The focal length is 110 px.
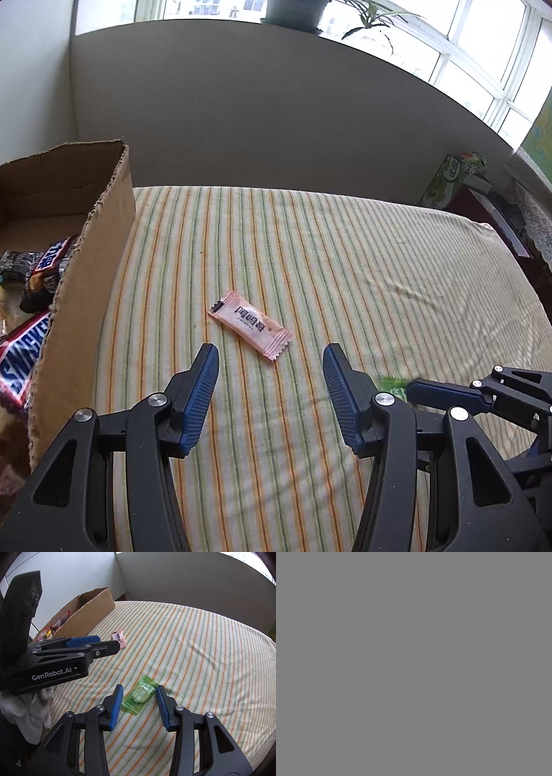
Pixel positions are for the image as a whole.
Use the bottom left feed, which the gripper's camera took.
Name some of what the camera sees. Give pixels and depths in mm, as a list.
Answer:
- green candy (140, 695): 123 mm

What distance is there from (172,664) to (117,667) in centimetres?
7.8

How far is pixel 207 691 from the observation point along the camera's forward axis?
106 mm

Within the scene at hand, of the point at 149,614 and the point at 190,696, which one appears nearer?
the point at 190,696

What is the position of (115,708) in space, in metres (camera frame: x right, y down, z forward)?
(-0.019, 0.040, 0.082)

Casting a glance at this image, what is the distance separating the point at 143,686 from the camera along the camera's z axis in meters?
0.129

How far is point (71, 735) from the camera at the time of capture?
0.046 metres

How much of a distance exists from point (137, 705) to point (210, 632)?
0.553ft

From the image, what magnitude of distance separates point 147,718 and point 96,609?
0.239 metres

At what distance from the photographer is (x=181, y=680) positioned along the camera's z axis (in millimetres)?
123

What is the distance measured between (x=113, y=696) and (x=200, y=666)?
0.115 metres

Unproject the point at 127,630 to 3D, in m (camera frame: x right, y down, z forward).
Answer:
(-0.020, -0.057, 0.194)

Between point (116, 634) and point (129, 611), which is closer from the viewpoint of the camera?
point (116, 634)

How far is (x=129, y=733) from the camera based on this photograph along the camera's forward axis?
0.323 feet

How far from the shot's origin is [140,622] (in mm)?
199

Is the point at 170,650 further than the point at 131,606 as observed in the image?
No

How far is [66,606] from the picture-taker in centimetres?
26.1

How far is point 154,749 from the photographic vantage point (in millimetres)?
83
